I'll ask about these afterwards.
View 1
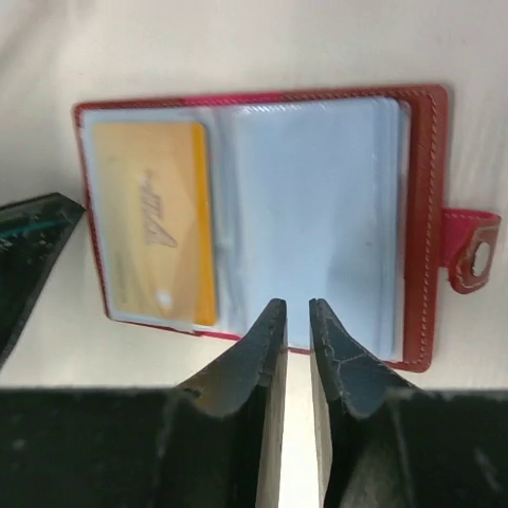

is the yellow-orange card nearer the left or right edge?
left
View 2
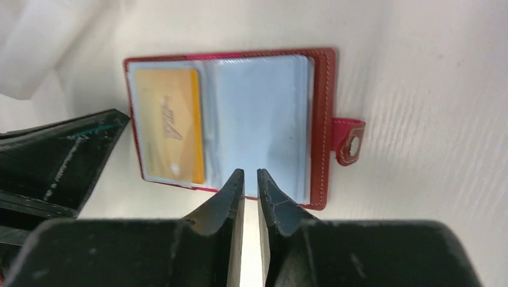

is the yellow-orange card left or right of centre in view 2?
left
